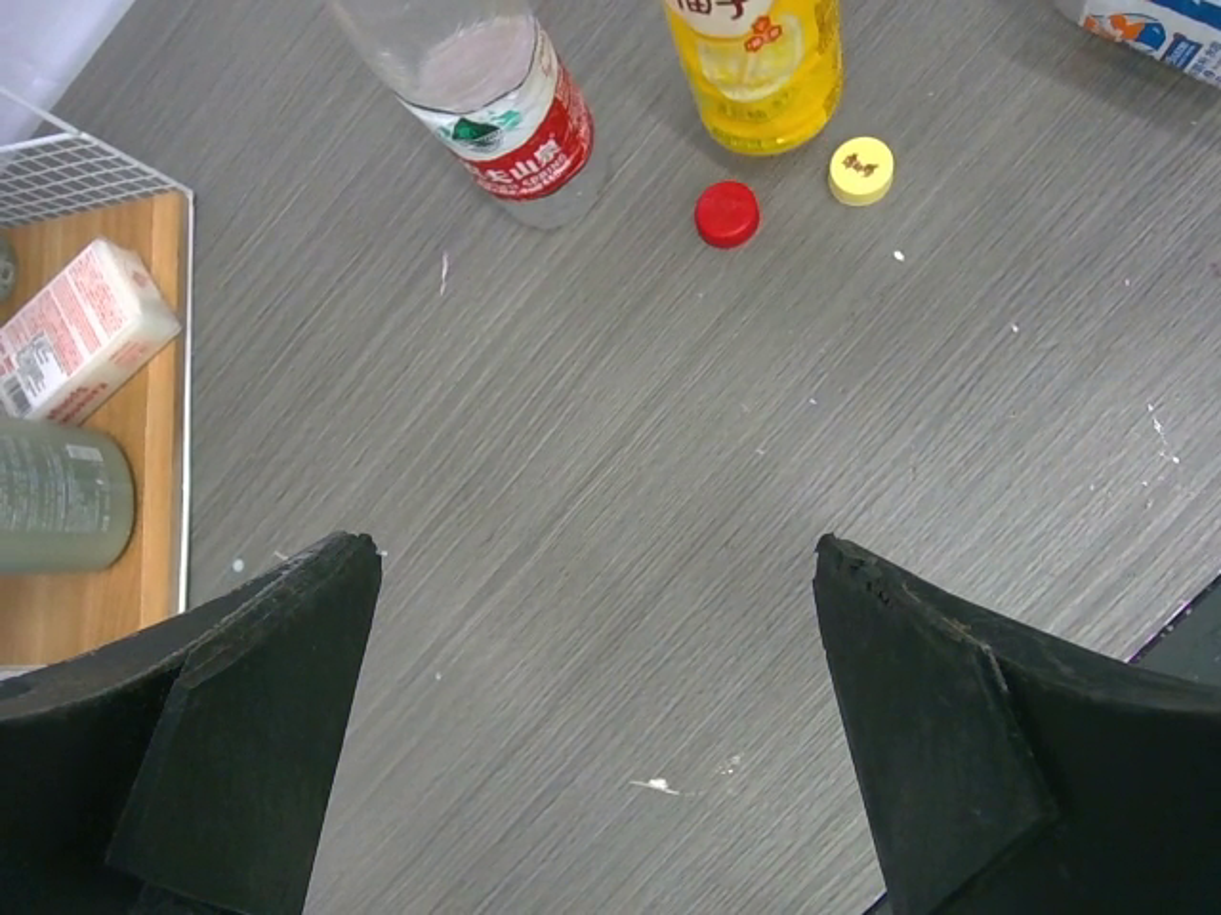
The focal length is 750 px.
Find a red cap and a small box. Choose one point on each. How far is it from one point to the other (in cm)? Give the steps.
Red cap: pixel (727, 208), depth ≈ 36.6 cm
Small box: pixel (100, 323), depth ≈ 42.9 cm
Difference across the image ≈ 35.6 cm
Depth difference = 42.9 - 36.6 = 6.3 cm
Straight-line distance = √(difference across the image² + depth difference²) = √(35.6² + 6.3²) = 36.2 cm
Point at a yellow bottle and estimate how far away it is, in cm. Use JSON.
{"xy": [760, 58], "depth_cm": 28.9}
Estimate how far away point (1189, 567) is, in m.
0.308
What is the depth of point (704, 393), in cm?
37.1
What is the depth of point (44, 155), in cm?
41.7
